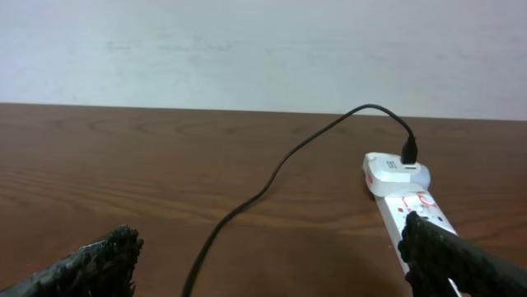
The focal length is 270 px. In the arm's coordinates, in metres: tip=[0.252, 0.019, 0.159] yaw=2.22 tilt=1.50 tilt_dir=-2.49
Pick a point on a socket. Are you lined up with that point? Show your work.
Socket: at (395, 177)
Spot straight below the gripper: below the image
Gap right in the image ~ 0.156 m
Gap up in the image ~ 0.193 m
Image right, in the arm's axes = (cos(yaw), sin(yaw)) = (cos(2.22), sin(2.22)) = (-0.605, 0.797)
Image up, in the arm's axes = (-sin(yaw), cos(yaw)) = (-0.797, -0.605)
Move = gap right * image right + gap up * image up = 0.156 * (-0.605, 0.797) + 0.193 * (-0.797, -0.605) = (-0.248, 0.008) m
Goal = tip + move = (0.252, 0.019) + (-0.248, 0.008) = (0.004, 0.027) m
Length of the move = sqrt((-0.248)**2 + 0.008**2) = 0.248 m
Lined up (within 0.02 m)? 0.248 >= 0.02, so no
